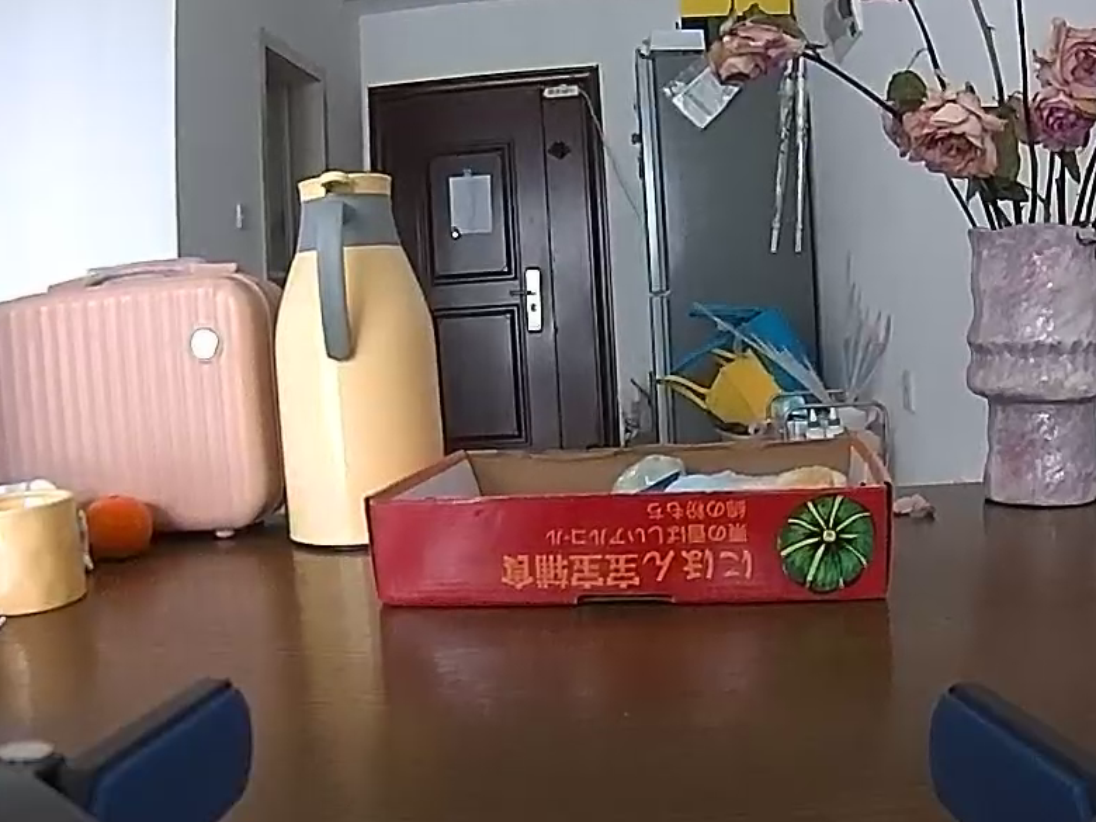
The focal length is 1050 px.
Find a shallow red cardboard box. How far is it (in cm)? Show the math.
Position in the image: (478, 530)
Edge pixels: (372, 538), (890, 515)
Size in the image = √((890 - 372)² + (538 - 515)²) = 519 px
True size ≈ 32.3 cm
Depth = focal length × true size / size in the image = 1050 × 32.3 / 519 = 65.3 cm
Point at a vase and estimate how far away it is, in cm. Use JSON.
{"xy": [1040, 339], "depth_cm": 81.8}
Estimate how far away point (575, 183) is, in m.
5.150
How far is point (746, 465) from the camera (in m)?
0.837
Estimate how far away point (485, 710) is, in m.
0.480
